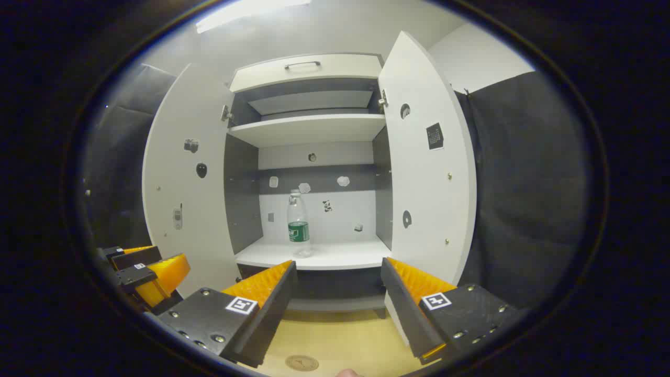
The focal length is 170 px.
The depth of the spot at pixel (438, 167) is 0.22 meters.
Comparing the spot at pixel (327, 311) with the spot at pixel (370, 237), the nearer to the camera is the spot at pixel (327, 311).
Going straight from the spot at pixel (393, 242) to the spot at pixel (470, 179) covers 0.32 meters.
